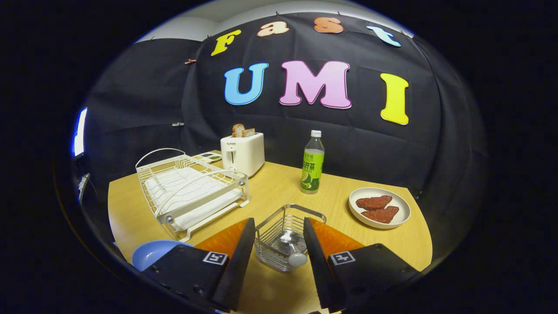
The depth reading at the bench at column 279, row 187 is 47.3 cm.
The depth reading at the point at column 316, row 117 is 62.2 cm.
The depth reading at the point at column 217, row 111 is 80.0 cm.
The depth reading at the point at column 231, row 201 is 34.8 cm.
